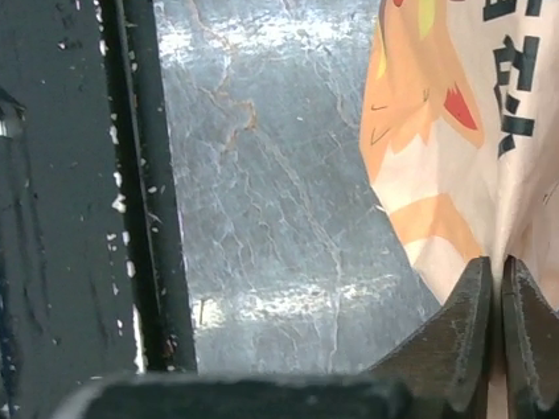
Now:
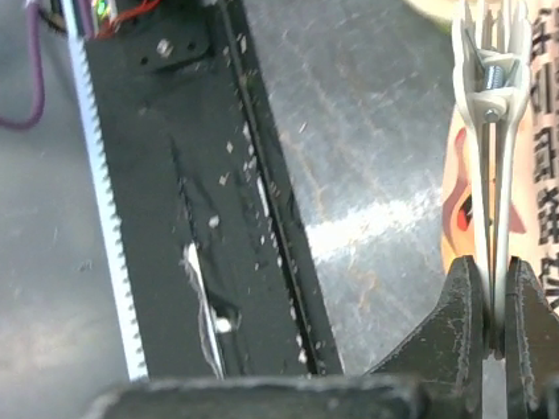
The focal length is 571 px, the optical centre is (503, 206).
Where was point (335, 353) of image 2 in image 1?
[173, 209]
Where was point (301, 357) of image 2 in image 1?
[118, 204]
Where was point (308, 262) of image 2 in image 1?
[153, 61]
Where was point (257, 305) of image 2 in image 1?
[54, 111]
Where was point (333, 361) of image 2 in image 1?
[170, 219]
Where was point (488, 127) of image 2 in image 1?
moved
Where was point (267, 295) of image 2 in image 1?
[75, 98]
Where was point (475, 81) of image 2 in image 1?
out of view
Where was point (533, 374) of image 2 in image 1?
on the gripper
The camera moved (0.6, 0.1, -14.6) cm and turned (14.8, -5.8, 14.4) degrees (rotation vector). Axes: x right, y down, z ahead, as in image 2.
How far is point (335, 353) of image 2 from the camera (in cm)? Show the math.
Match in image 1: (173, 209)
Lens distortion: small
Without the rotation = (173, 209) rotated by (-14.8, 5.8, -14.4) degrees = (260, 431)
Parallax in y = 431 − 353 = 78 px
Pixels from centre = 431 − 206 = 225 px
Depth = (focal length × move down − pixels from centre × move ahead) / parallax = (571 × 0.1 − 225 × (-14.6)) / 78 = (57.1 − (-3285)) / 78 = 3342.1 / 78 = 42.8 cm
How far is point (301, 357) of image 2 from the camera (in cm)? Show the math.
Match in image 1: (118, 204)
Lens distortion: small
Without the rotation = (118, 204) rotated by (-14.8, 5.8, -14.4) degrees = (209, 439)
Parallax in x = 209 − 301 = -92 px
Pixels from centre = 209 − 503 = -294 px
Depth = (focal length × move right − pixels from centre × move ahead) / parallax = (571 × 0.6 − (-294) × (-14.6)) / (-92) = (342.6 − 4292.4) / (-92) = -3949.8 / (-92) = 42.9 cm
